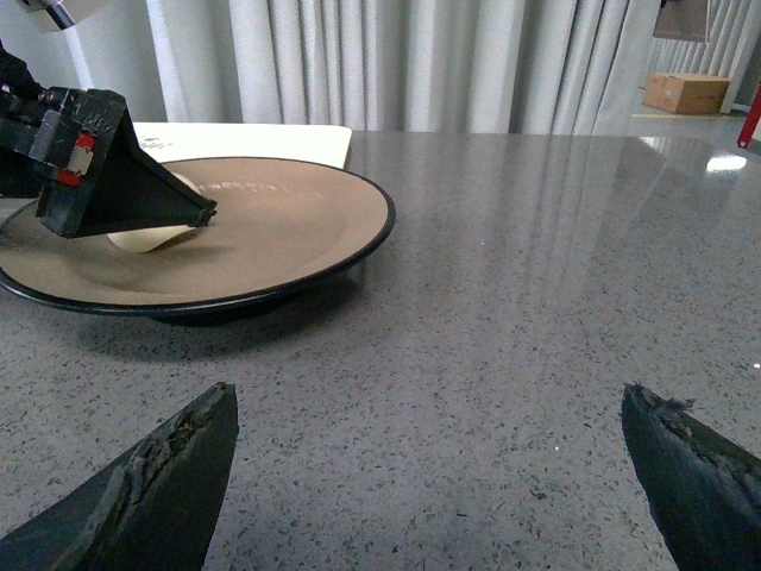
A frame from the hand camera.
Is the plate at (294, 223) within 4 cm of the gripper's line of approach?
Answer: no
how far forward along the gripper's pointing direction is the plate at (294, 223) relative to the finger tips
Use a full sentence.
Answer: Counting only the direction the gripper points, the plate at (294, 223) is ahead of the jaw tips by 23.6 cm.
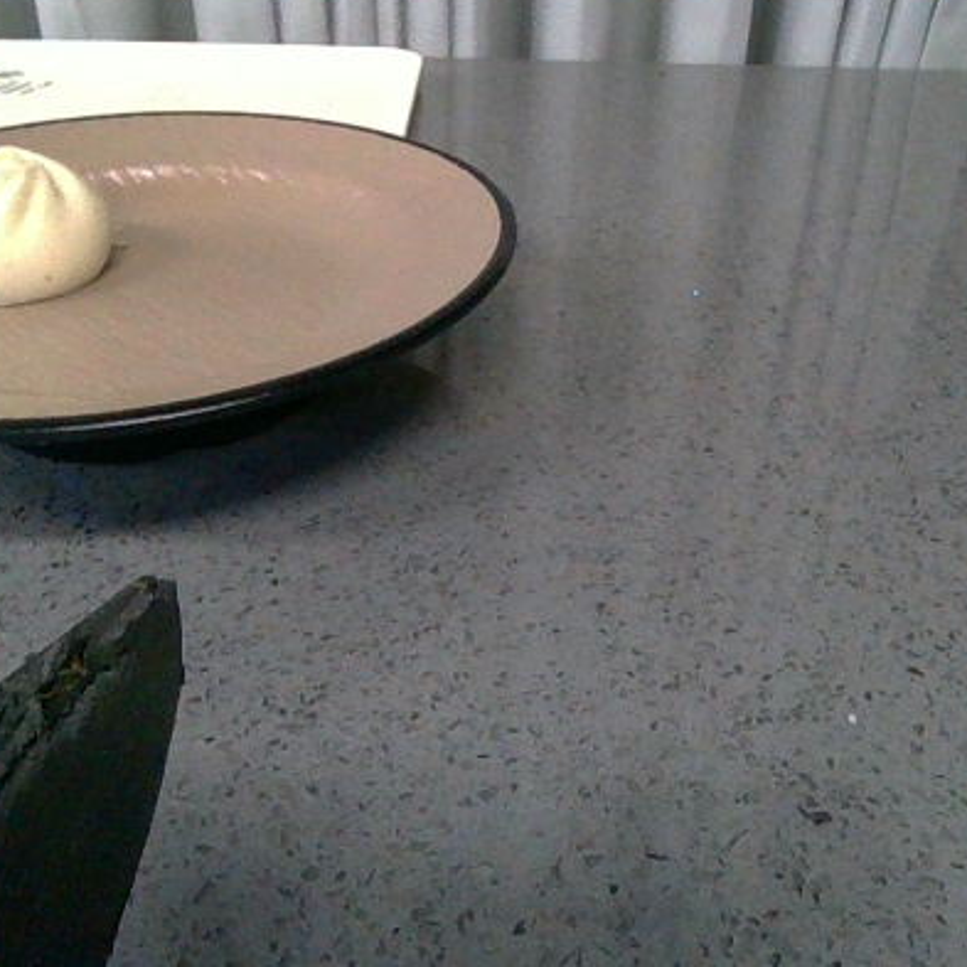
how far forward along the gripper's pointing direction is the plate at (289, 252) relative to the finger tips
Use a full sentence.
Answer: Counting only the direction the gripper points, the plate at (289, 252) is ahead of the jaw tips by 23.3 cm.
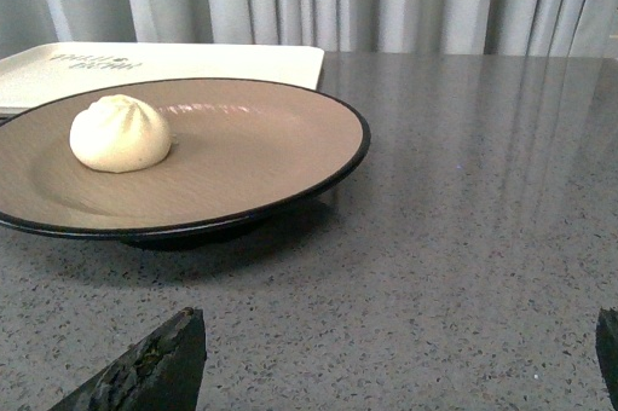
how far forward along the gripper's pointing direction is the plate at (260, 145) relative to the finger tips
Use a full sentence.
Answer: Counting only the direction the gripper points, the plate at (260, 145) is ahead of the jaw tips by 23.6 cm.
